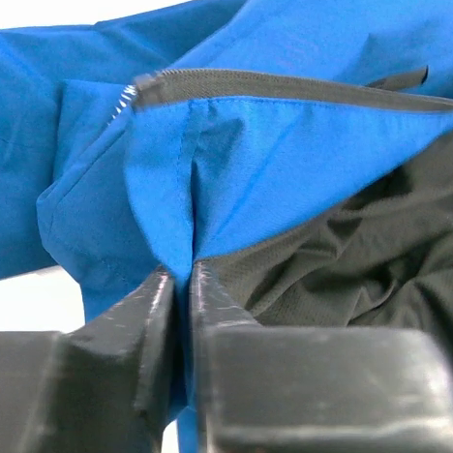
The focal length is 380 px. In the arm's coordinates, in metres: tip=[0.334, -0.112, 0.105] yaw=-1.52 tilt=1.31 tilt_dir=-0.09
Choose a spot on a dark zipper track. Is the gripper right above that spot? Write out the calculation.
Dark zipper track: pixel (170, 87)
Spot straight below the gripper: (185, 270)
Gap right in the picture ≈ -0.030 m
Gap up in the picture ≈ 0.038 m
Picture right, in the arm's axes = (cos(yaw), sin(yaw)) = (cos(-1.52), sin(-1.52)) = (0.051, -0.999)
Picture up, in the arm's axes = (-sin(yaw), cos(yaw)) = (0.999, 0.051)
Move = gap right × picture right + gap up × picture up = -0.030 × (0.051, -0.999) + 0.038 × (0.999, 0.051) = (0.036, 0.032) m
Target = tip + move = (0.334, -0.112) + (0.036, 0.032) = (0.370, -0.080) m
Length of the move = √(0.036² + 0.032²) = 0.048 m
Lined up (within 0.02 m)? 0.048 ≥ 0.02, so no
